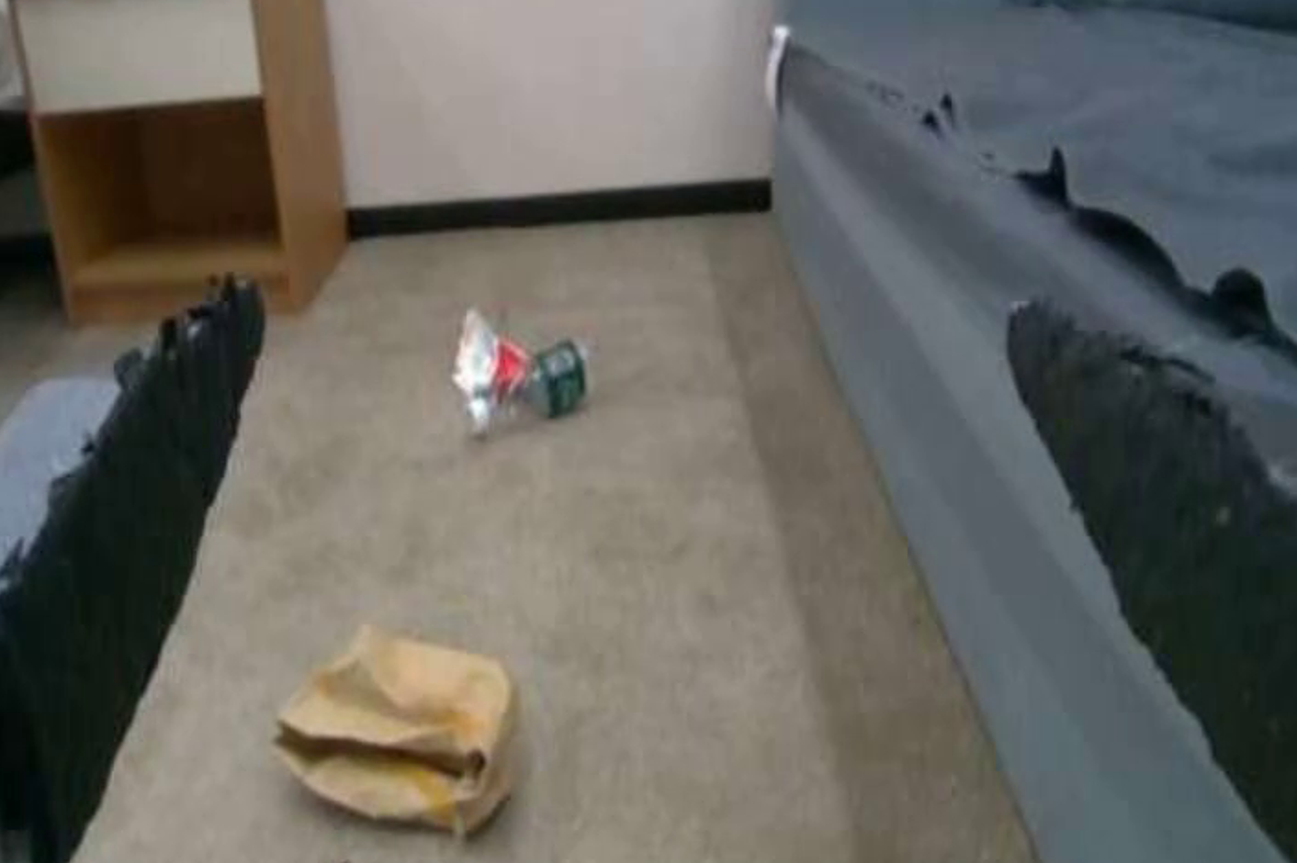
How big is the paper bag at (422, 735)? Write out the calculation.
Real size: about 17.2 cm
Opposite edges: (291, 701), (506, 757)
Apparent size = sqrt((506 - 291)^2 + (757 - 701)^2) = 222 px
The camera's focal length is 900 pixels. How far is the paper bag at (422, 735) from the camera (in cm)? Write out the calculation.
Depth = focal length * real size / apparent size = 900 * 17.2 / 222 = 69.7 cm
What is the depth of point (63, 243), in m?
1.47
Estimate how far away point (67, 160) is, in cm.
148.9
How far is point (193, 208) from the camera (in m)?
1.74
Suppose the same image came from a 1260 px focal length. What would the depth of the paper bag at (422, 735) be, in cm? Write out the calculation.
Depth = focal length * real size / apparent size = 1260 * 17.2 / 222 = 97.6 cm
